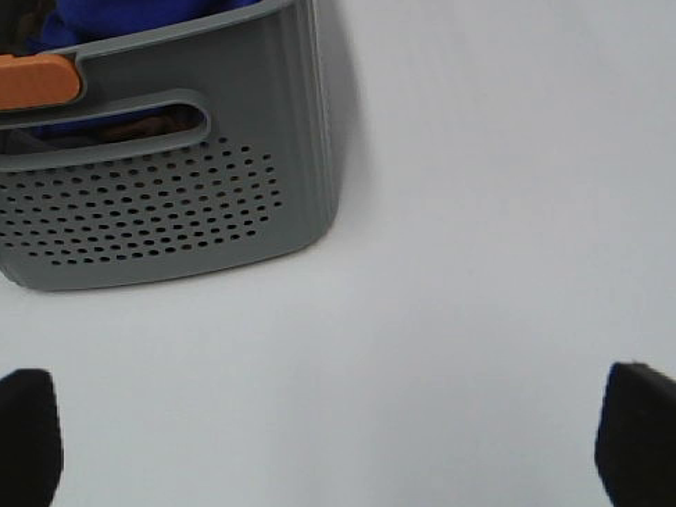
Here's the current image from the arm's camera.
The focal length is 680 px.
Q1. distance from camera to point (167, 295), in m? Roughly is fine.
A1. 0.45 m.

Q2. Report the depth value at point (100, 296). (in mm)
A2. 460 mm.

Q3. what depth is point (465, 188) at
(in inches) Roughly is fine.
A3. 19 in.

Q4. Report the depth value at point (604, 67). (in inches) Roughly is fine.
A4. 22 in.

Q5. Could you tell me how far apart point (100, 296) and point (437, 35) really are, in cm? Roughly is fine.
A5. 36 cm.

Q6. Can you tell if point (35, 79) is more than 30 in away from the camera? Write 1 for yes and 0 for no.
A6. 0

